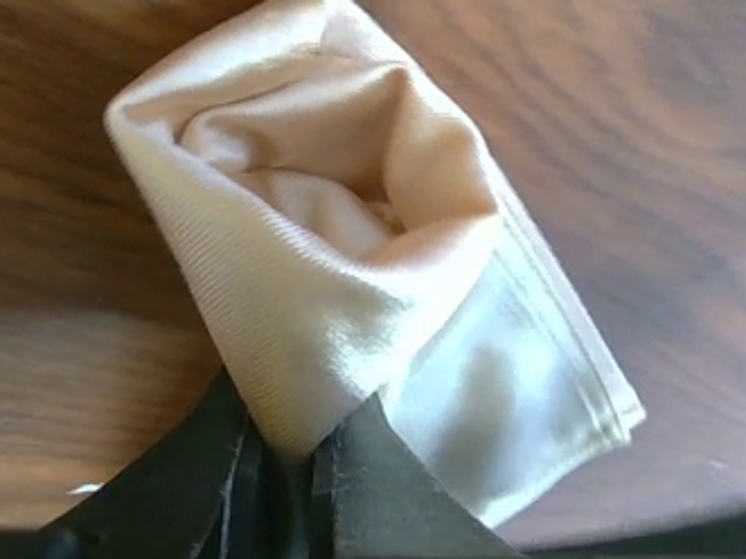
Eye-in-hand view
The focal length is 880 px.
Q: In which direction and by how much should the end effector translate sideways to align with the cloth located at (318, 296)?
A: right by 0.004 m
Q: How much distance separates the camera from the cloth?
A: about 0.112 m
